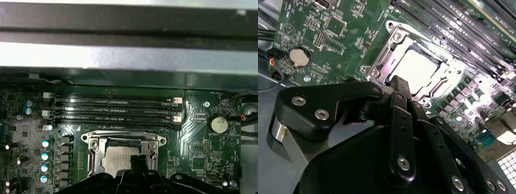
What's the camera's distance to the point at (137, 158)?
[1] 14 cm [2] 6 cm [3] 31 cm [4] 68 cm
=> [1]
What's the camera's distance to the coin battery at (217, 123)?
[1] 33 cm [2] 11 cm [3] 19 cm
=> [3]
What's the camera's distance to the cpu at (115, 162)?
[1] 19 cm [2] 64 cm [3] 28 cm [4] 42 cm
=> [1]
